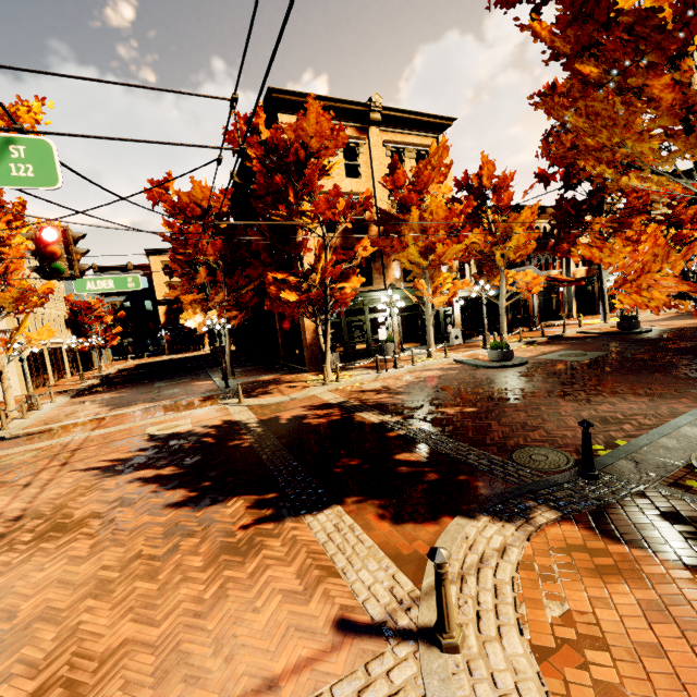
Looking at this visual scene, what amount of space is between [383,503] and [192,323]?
16452 millimetres

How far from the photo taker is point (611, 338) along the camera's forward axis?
18219mm

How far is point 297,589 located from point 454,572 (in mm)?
1781

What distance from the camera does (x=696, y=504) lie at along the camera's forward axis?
4.38m

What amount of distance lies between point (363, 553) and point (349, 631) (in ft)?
3.47

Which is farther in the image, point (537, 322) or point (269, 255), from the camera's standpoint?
point (537, 322)

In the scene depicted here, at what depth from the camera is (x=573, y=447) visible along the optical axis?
660cm

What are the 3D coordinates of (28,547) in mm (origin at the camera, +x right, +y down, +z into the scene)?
(-5066, 3150, 5523)

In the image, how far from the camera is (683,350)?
13.5 meters

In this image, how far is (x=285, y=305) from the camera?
1389 centimetres

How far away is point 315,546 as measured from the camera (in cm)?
468

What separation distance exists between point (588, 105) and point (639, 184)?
162 cm

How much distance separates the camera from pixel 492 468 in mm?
6141

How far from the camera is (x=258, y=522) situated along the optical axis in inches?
213

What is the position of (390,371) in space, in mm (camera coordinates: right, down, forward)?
(1886, 1053, 15680)

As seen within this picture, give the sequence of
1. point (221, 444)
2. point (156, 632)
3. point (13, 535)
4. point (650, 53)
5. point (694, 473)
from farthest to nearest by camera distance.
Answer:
point (221, 444)
point (13, 535)
point (694, 473)
point (650, 53)
point (156, 632)

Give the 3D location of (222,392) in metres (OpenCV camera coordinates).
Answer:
(-5.88, 2.06, 16.28)

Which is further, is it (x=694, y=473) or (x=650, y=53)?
(x=694, y=473)

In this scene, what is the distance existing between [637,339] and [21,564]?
2258cm

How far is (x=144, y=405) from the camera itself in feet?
51.9

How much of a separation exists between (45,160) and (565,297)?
34424 millimetres

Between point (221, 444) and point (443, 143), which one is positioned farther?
point (443, 143)

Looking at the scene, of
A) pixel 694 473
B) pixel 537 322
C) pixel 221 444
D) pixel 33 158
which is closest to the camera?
pixel 33 158
